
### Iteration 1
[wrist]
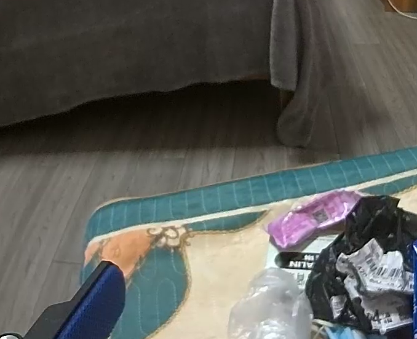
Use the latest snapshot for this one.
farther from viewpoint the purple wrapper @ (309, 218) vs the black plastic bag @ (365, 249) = purple wrapper
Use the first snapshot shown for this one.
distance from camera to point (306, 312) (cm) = 28

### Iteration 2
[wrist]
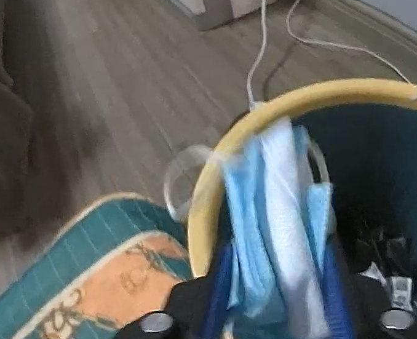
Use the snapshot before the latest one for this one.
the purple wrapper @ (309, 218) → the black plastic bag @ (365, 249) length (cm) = 8
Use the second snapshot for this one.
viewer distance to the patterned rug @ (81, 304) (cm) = 26
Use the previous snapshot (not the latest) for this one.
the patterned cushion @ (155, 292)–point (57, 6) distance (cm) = 73
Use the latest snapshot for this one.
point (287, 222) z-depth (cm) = 12
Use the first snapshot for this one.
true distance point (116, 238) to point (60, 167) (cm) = 59
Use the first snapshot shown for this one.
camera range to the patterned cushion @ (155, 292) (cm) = 37
